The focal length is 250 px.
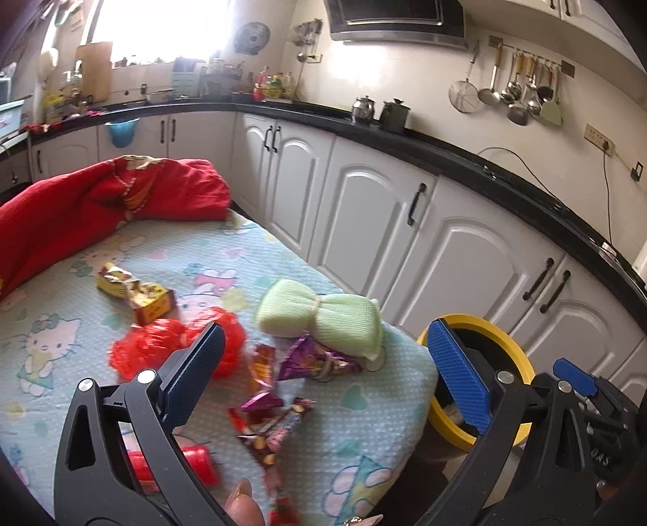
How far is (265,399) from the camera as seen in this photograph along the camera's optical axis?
0.16m

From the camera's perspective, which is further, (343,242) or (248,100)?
(248,100)

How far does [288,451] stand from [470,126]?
49.62 inches

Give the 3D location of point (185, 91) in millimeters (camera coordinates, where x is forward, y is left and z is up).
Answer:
(1271, 979, 1181)

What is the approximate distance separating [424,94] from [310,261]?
1.01 meters

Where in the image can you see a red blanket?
[101,206]

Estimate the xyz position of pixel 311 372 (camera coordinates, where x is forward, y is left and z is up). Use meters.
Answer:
(0.208, 0.010, -0.103)

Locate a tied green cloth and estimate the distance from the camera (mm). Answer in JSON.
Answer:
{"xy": [324, 320], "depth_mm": 238}

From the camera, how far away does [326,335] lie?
0.23 metres

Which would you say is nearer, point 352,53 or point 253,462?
point 253,462

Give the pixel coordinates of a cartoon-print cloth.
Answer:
(81, 324)

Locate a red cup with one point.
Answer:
(198,461)

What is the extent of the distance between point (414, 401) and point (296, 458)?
0.13m

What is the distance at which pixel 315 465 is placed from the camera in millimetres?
147

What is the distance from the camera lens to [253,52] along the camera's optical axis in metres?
1.40

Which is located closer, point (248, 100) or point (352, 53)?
point (352, 53)

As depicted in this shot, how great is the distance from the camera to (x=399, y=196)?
68.4 cm

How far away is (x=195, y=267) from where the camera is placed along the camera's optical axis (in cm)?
30.4

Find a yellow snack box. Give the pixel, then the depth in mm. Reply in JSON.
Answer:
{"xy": [142, 295], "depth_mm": 210}

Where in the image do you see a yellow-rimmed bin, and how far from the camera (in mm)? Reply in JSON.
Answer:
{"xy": [514, 356], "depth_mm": 348}

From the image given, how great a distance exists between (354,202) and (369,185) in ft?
0.28

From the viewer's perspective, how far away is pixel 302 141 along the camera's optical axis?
921mm

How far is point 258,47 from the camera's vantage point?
139.7 centimetres
